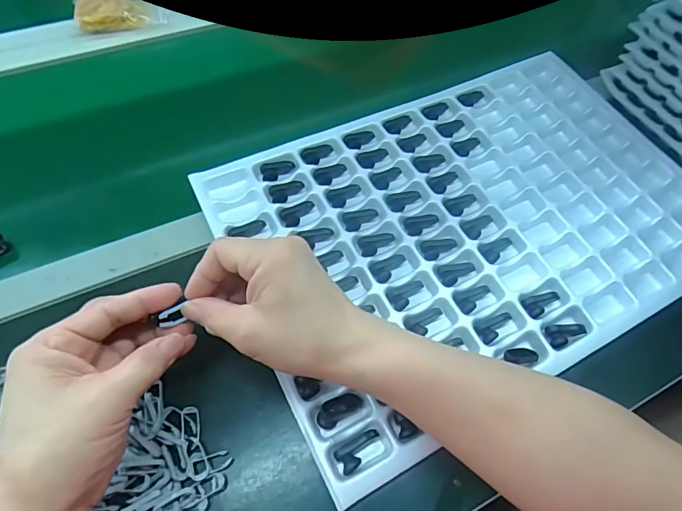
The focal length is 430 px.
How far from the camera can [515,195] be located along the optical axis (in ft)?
1.445

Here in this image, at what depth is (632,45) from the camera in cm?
46.8

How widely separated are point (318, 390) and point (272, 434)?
0.157ft

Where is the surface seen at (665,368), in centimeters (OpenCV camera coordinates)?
(27.9, 9.7, 34.6)

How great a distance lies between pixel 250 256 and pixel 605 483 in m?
0.254

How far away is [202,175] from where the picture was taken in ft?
1.414

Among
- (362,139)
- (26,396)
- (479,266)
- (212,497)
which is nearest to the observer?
(26,396)

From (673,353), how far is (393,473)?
266mm

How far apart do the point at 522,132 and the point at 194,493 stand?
471 mm

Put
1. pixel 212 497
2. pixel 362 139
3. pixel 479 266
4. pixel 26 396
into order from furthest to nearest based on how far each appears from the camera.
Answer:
pixel 362 139
pixel 479 266
pixel 212 497
pixel 26 396

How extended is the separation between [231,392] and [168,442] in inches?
2.23

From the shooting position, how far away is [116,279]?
403 mm

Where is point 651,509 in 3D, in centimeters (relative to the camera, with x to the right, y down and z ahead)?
(17.7, 14.5, 23.0)

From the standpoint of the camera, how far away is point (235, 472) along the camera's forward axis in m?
0.319

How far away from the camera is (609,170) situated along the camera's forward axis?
44.5 centimetres

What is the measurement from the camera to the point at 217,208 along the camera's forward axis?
422 mm

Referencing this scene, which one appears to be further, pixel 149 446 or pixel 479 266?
pixel 479 266

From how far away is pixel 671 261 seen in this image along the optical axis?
1.289 feet

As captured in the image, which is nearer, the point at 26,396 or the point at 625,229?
the point at 26,396

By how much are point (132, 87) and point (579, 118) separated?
694 millimetres

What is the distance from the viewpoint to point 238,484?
315 millimetres

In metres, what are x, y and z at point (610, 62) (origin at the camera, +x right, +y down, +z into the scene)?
(0.324, -0.231, 0.491)
